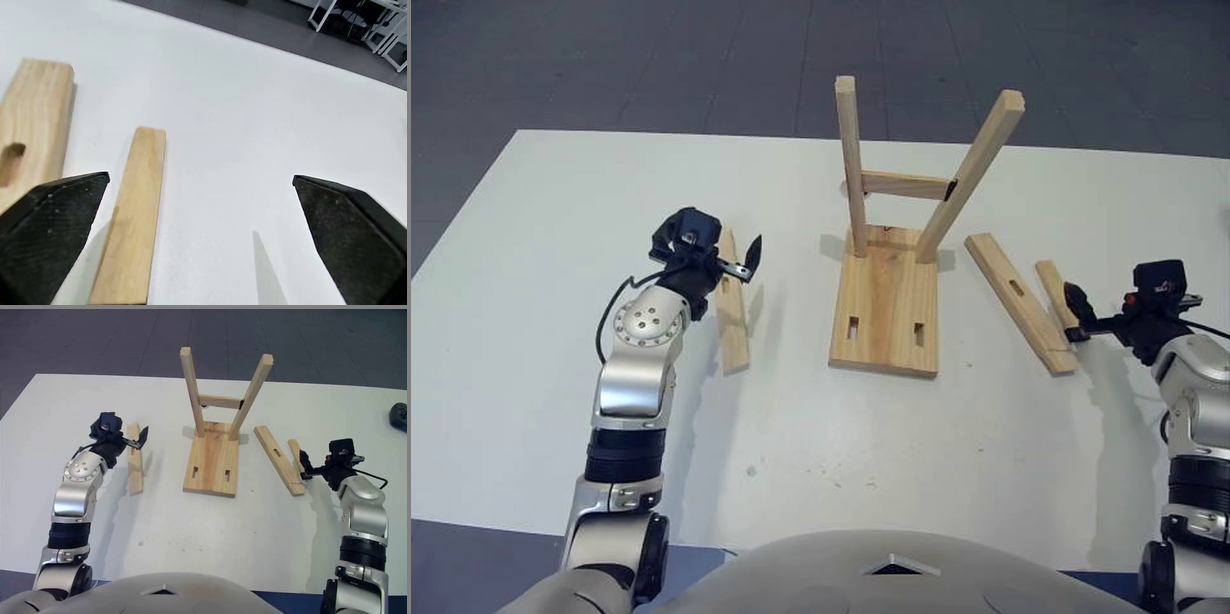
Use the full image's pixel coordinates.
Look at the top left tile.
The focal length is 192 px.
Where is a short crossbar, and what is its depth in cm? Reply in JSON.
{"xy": [133, 209], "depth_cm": 11.7}
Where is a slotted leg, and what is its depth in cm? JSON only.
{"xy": [35, 121], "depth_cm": 12.8}
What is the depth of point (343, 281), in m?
0.07
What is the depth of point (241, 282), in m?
0.12
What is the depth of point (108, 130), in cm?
15.5
